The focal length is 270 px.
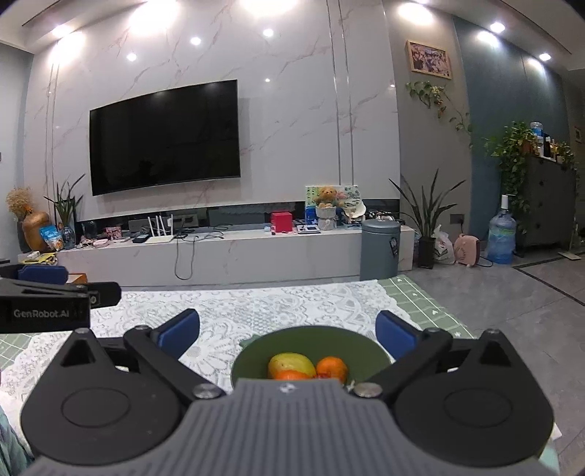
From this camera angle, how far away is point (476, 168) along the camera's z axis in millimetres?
1974

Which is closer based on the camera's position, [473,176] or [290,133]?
[290,133]

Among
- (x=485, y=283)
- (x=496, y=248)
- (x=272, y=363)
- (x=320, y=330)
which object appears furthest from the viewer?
(x=496, y=248)

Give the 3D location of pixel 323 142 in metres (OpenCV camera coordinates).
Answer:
(0.250, -0.755, 1.883)

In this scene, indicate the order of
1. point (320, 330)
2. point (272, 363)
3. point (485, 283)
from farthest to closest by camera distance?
point (485, 283)
point (320, 330)
point (272, 363)

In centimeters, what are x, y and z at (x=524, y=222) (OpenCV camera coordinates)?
(218.5, -22.6, 183.7)

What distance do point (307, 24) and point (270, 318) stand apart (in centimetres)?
217.8

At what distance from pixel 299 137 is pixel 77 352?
6.491 feet

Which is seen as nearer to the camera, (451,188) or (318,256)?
(318,256)

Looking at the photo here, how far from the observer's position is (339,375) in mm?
353

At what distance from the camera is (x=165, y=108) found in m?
1.635

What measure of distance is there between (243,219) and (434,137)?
1.693 metres

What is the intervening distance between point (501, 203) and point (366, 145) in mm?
1481

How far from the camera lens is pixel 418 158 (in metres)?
1.945

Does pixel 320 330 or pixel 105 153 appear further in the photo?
pixel 105 153

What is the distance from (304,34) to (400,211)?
5.280 ft

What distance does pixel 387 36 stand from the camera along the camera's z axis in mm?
1676

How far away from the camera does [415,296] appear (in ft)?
2.110

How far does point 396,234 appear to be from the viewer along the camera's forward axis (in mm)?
1576

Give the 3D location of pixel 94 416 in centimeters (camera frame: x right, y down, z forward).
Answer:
(-4.1, 3.6, 3.9)

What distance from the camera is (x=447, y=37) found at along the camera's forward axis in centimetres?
167.5

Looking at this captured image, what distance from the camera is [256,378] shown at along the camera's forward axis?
35.3 centimetres

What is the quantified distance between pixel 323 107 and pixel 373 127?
409 millimetres
